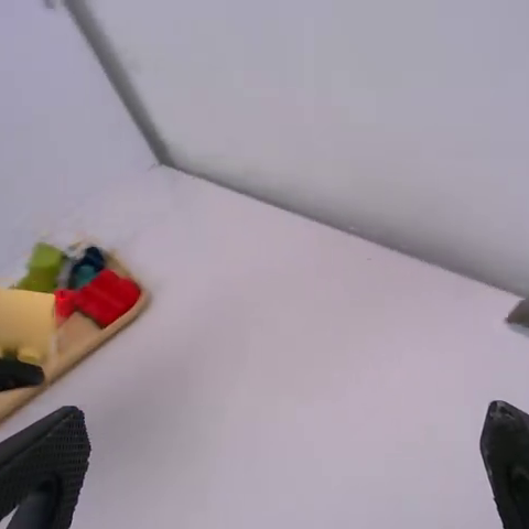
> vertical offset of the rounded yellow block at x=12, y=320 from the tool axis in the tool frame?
down 4.0 centimeters
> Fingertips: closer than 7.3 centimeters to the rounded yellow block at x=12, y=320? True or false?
false
